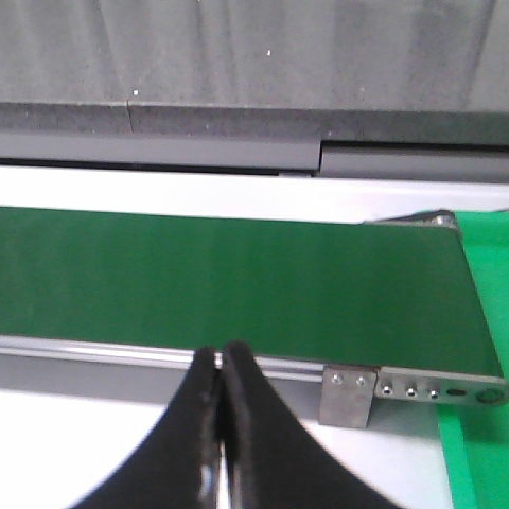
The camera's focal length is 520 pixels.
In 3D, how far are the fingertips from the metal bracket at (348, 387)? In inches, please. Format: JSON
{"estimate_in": 9.8}

